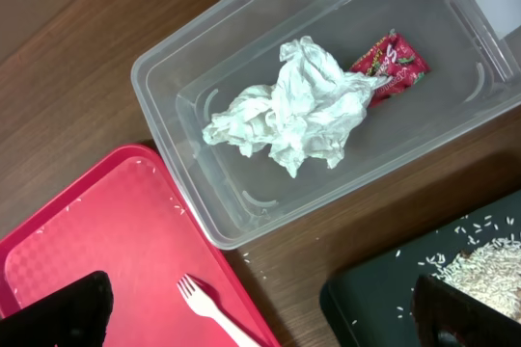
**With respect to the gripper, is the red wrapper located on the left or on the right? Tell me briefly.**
I'm going with right.

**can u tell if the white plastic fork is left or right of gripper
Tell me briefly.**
The white plastic fork? left.

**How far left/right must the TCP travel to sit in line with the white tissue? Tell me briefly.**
3.3 centimeters to the right, approximately.

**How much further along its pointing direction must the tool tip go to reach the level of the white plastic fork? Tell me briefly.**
About 19.1 centimeters, forward only.

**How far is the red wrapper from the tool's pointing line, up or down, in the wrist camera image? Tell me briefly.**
4.5 centimeters up.

